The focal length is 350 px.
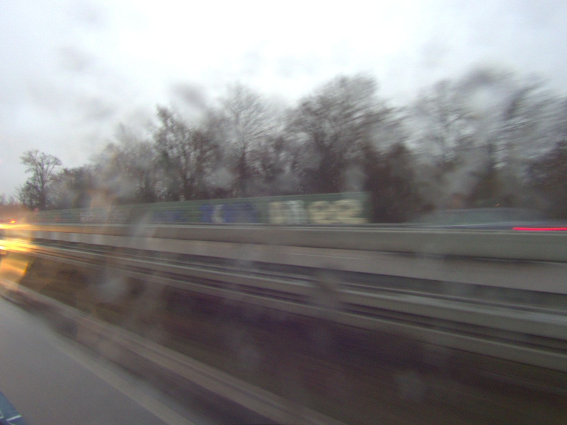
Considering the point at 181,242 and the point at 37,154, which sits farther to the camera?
the point at 37,154

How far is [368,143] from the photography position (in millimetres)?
24119

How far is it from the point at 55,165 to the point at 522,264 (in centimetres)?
8384

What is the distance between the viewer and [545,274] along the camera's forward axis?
2417 millimetres

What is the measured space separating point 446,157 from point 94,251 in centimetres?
3526

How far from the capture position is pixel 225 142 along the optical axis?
3518 centimetres

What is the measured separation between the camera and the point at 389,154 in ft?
79.3

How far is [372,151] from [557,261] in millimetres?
22655

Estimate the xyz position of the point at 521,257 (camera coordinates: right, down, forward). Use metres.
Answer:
(1.62, 0.30, 2.51)

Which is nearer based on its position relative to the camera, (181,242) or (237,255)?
(181,242)

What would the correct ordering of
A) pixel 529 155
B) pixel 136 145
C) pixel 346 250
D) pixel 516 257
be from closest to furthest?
pixel 516 257
pixel 346 250
pixel 529 155
pixel 136 145

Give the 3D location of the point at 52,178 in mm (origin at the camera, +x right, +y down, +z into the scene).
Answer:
(-43019, -6104, 63698)

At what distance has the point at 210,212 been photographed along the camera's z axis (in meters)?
29.0

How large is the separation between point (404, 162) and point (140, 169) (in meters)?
31.1

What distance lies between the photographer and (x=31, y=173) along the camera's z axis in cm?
6927

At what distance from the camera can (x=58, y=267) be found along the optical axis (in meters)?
9.26

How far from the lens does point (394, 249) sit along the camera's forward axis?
307cm

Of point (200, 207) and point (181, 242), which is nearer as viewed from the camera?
point (181, 242)

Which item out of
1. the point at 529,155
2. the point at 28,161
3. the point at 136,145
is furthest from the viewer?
the point at 28,161

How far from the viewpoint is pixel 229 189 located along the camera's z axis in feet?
96.6

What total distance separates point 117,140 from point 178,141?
7514 mm

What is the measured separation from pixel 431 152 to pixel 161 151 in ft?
89.4

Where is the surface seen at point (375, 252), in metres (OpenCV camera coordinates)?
(0.80, 0.34, 3.12)
